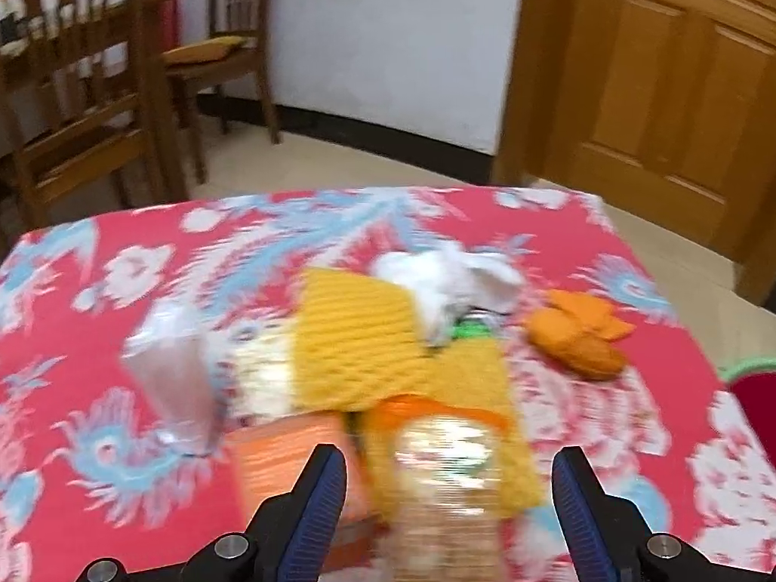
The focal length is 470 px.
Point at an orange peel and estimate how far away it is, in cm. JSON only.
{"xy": [581, 339], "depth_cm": 24.6}
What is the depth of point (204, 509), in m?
0.18
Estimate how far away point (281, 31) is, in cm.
146.4
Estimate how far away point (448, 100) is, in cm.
140.0
